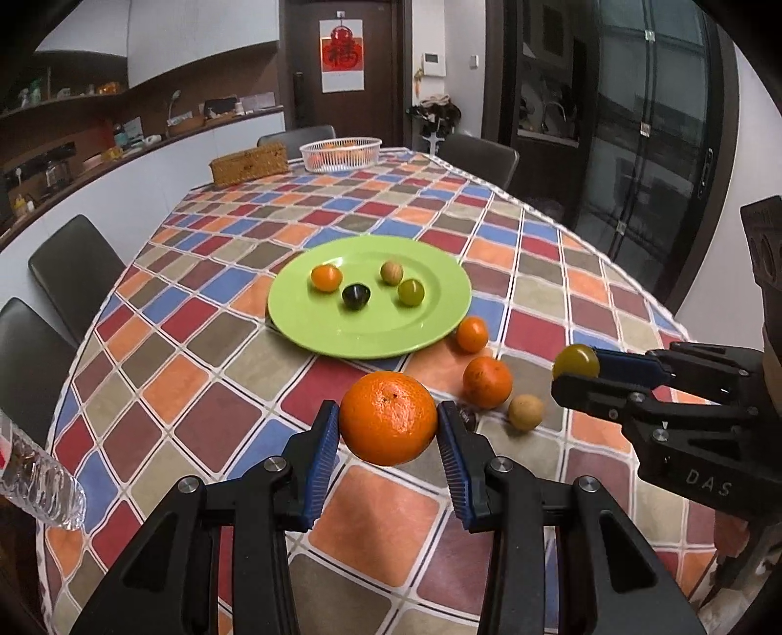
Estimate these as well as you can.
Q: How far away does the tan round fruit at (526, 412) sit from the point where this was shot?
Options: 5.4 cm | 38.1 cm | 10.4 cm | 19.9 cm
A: 19.9 cm
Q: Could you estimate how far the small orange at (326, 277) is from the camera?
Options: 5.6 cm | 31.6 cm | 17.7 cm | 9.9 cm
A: 31.6 cm
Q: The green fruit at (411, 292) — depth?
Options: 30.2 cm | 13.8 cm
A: 30.2 cm
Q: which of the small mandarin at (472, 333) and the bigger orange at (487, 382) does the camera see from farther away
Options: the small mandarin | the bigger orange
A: the small mandarin
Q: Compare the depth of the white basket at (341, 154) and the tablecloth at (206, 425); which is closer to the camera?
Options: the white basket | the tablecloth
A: the tablecloth
